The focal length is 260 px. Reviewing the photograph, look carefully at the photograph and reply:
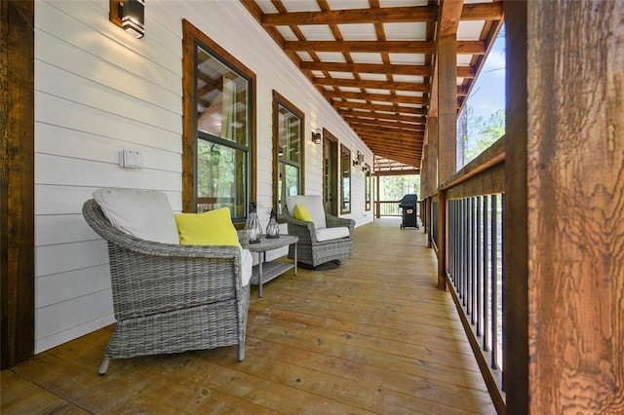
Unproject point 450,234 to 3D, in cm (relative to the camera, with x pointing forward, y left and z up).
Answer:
(246, -133, -26)

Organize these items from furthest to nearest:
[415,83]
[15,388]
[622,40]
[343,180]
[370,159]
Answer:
[370,159], [343,180], [415,83], [15,388], [622,40]

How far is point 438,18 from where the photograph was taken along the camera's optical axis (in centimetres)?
269

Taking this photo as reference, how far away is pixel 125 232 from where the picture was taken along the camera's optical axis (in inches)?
53.2

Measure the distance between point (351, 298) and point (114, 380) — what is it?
1642mm

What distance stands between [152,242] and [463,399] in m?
1.64

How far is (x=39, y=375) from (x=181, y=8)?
9.31 feet

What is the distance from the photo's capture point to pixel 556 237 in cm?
56

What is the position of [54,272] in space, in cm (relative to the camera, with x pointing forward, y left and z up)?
(152, 153, -38)

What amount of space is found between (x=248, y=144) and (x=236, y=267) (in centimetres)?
217

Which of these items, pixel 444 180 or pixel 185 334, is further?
pixel 444 180

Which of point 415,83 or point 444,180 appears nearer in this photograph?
point 444,180

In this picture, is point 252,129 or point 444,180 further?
point 252,129

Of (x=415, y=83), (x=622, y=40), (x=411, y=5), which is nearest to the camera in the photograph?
(x=622, y=40)

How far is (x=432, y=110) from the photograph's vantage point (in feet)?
15.1

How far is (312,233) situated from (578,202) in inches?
102

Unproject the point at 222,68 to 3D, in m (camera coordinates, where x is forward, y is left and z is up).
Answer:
(2.89, 1.00, 1.56)

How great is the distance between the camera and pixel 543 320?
0.56m

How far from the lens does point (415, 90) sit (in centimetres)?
464

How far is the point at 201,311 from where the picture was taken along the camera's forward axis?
138 cm

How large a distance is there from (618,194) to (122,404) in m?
1.77

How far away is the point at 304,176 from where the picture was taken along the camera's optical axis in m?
4.78

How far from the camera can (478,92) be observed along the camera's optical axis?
434 cm
